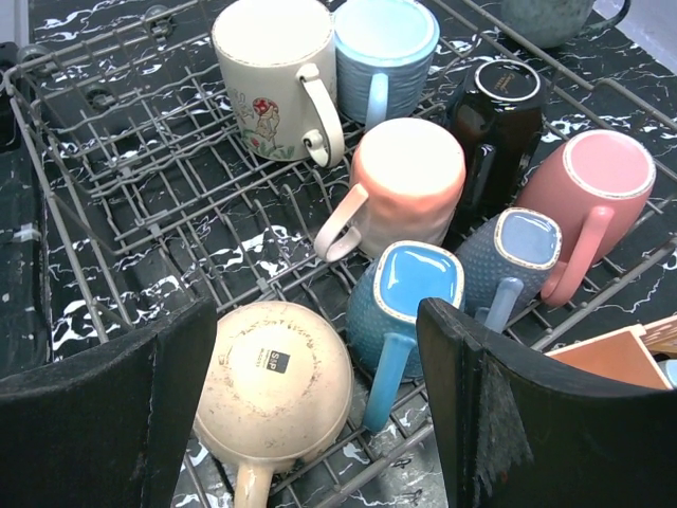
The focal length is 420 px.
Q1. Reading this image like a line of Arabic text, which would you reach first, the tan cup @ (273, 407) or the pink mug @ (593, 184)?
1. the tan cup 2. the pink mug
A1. 2.

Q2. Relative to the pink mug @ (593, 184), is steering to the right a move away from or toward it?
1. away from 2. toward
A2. 2.

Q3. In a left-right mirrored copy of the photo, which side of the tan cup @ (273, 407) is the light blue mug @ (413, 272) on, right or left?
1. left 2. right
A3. 1.

